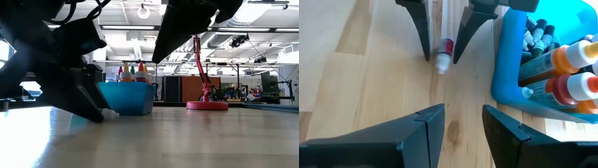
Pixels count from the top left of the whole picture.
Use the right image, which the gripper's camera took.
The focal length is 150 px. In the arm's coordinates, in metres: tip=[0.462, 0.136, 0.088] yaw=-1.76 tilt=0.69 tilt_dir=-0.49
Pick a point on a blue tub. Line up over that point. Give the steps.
Blue tub: pixel (509, 56)
Spot straight below the gripper: (443, 118)
Offset right in the image ~ 0.078 m
Offset up in the image ~ 0.077 m
Image right, in the arm's axes = (cos(yaw), sin(yaw)) = (cos(-1.76), sin(-1.76)) = (-0.188, -0.982)
Image up, in the arm's axes = (-sin(yaw), cos(yaw)) = (0.982, -0.188)
Move = offset right * image right + offset up * image up = 0.078 * (-0.188, -0.982) + 0.077 * (0.982, -0.188) = (0.061, -0.091) m
New position = tip + move = (0.462, 0.136) + (0.061, -0.091) = (0.523, 0.045) m
Distance to move = sqrt(0.061**2 + (-0.091)**2) = 0.110 m
Lined up before the move (within 0.02 m)? 0.110 >= 0.02, so no
